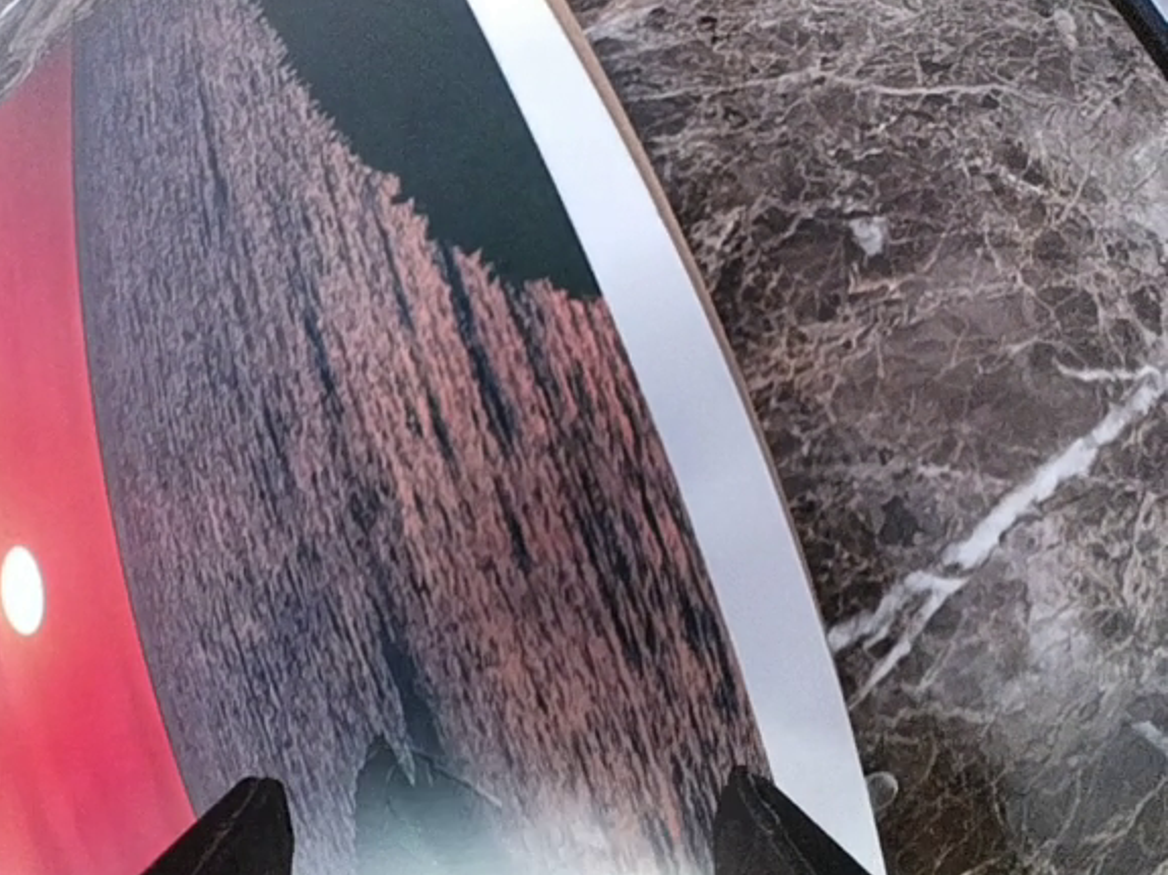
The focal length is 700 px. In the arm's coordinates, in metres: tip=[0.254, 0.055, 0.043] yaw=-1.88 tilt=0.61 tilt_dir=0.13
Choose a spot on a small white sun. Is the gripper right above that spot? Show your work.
Small white sun: pixel (19, 579)
Where the gripper would land: (551, 753)
Gap right in the image ≈ -0.163 m
Gap up in the image ≈ 0.026 m
Image right, in the arm's axes = (cos(yaw), sin(yaw)) = (cos(-1.88), sin(-1.88)) = (-0.304, -0.953)
Image up, in the arm's axes = (-sin(yaw), cos(yaw)) = (0.953, -0.304)
Move = gap right · image right + gap up · image up = -0.163 · (-0.304, -0.953) + 0.026 · (0.953, -0.304) = (0.074, 0.147) m
New position = tip + move = (0.254, 0.055) + (0.074, 0.147) = (0.328, 0.202) m
Distance to move = √(0.074² + 0.147²) = 0.165 m
Lined up (within 0.02 m)? 0.165 ≥ 0.02, so no
